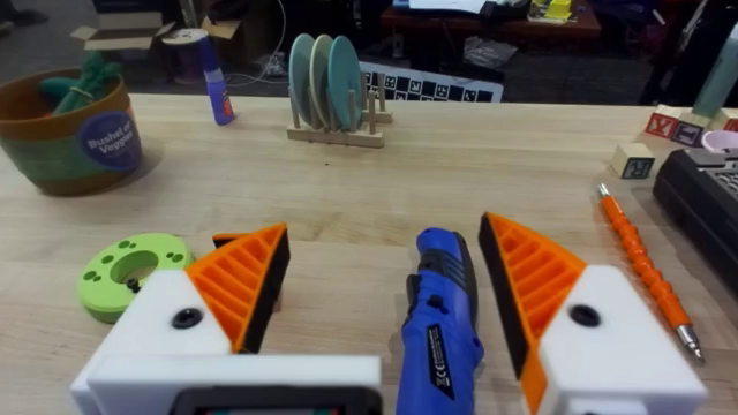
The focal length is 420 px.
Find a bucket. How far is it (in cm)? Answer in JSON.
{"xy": [73, 137], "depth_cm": 42.2}
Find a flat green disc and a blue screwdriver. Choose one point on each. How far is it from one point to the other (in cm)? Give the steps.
Flat green disc: pixel (128, 271), depth ≈ 37.4 cm
Blue screwdriver: pixel (438, 312), depth ≈ 29.5 cm
Difference in the image plane ≈ 26.3 cm
Depth difference = 37.4 - 29.5 = 7.9 cm
Total distance = √(difference in the image plane² + depth difference²) = √(26.3² + 7.9²) = 27.5 cm
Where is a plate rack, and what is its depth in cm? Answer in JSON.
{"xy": [334, 137], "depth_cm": 54.1}
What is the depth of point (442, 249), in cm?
34.7
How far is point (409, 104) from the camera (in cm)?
63.2
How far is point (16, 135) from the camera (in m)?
0.400
